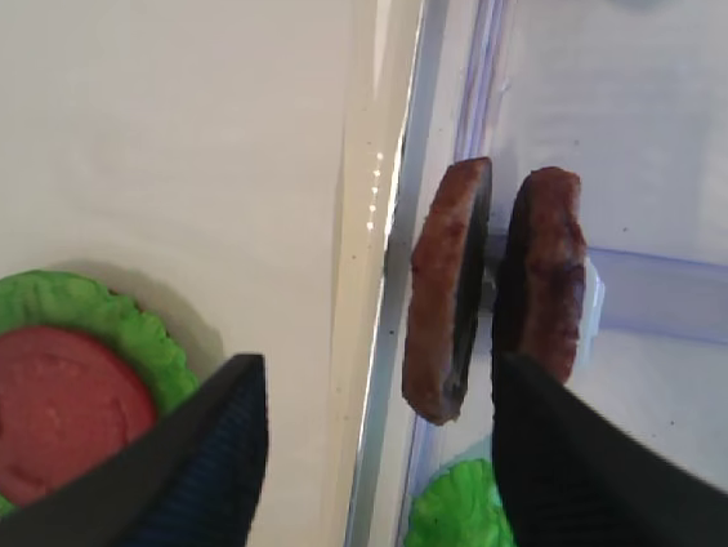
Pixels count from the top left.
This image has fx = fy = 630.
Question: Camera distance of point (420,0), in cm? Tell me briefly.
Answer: 25.2 centimeters from the camera.

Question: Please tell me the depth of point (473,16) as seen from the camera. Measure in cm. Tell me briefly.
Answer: Around 25.1 centimeters.

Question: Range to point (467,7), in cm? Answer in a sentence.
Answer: I'd say 25.1 centimeters.

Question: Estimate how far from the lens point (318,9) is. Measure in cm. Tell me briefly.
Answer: Close to 25.7 centimeters.

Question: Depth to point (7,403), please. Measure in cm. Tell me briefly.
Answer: Approximately 27.0 centimeters.

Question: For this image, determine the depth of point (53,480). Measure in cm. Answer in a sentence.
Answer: The depth is 27.3 centimeters.

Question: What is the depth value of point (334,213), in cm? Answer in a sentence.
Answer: It's 27.1 centimeters away.

